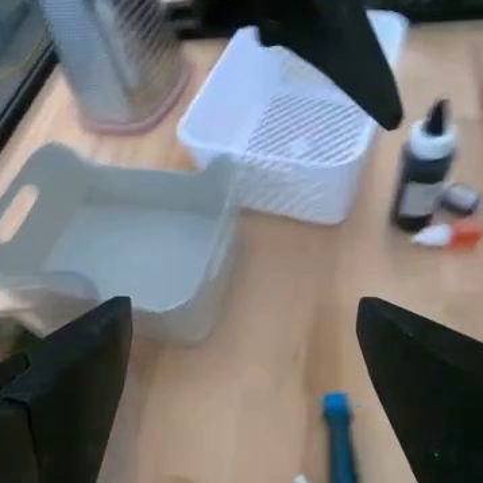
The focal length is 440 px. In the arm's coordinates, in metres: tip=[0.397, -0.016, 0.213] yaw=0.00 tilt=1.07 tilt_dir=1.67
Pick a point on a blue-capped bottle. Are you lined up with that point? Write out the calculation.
Blue-capped bottle: pixel (337, 429)
Spot straight below the gripper: below the picture
Offset right in the picture ~ 0.036 m
Offset up in the picture ~ 0.033 m
Picture right, in the arm's axes = (cos(yaw), sin(yaw)) = (cos(0.00), sin(0.00)) = (1.000, 0.000)
Picture up, in the arm's axes = (-sin(yaw), cos(yaw)) = (0.000, 1.000)
Move = offset right * picture right + offset up * picture up = 0.036 * (1.000, 0.000) + 0.033 * (0.000, 1.000) = (0.036, 0.033) m
Goal = tip + move = (0.397, -0.016) + (0.036, 0.033) = (0.433, 0.017) m
Length of the move = sqrt(0.036**2 + 0.033**2) = 0.049 m
Lined up (within 0.02 m)? 0.049 >= 0.02, so no
